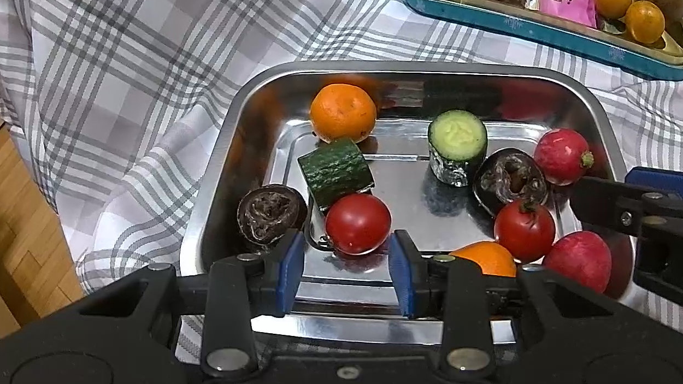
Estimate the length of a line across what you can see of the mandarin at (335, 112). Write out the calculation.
Physical size ≈ 4.4 cm
Edge pixels: (309, 112), (377, 112)
Size in pixels = 377 - 309 = 68 px
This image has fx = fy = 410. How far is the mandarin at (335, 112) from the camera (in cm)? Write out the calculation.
Distance = focal length · physical size / size in pixels = 410 · 4.4 / 68 = 26.5 cm
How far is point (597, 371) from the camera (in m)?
0.05
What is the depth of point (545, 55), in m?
0.32
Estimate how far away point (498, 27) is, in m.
0.34
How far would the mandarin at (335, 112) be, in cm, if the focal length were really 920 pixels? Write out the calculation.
Distance = focal length · physical size / size in pixels = 920 · 4.4 / 68 = 59.5 cm
